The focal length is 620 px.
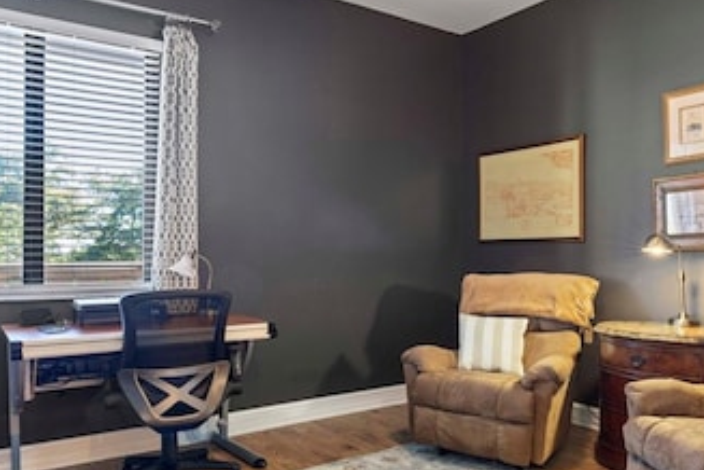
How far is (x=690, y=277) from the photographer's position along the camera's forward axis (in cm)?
327

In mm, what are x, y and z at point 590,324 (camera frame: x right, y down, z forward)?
(1416, 528, 3493)

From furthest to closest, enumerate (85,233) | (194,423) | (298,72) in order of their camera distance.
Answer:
(298,72)
(85,233)
(194,423)

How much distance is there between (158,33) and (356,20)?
4.51 feet

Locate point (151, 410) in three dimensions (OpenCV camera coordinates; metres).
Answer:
(-0.86, 0.78, 2.87)

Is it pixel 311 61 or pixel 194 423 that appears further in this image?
pixel 311 61

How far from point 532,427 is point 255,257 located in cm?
201

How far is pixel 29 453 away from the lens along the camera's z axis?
3.37 metres

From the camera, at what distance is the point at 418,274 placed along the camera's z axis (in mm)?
4695

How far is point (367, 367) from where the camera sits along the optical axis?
4.45 m

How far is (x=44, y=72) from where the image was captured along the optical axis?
3.53m

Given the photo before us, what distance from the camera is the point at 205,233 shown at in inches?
153

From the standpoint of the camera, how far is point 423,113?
4.78m

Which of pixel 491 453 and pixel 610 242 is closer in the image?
pixel 491 453

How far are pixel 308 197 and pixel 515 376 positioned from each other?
183 cm

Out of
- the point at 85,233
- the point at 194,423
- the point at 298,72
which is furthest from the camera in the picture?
the point at 298,72

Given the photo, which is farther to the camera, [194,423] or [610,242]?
[610,242]

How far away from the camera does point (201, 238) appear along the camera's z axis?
3862 millimetres

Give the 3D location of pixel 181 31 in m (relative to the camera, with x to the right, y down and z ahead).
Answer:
(-0.93, -1.15, 3.74)

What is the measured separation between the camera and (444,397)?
10.5ft

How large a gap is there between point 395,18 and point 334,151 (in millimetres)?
1153

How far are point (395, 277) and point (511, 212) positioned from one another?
0.98 meters

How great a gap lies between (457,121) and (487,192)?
2.20 feet
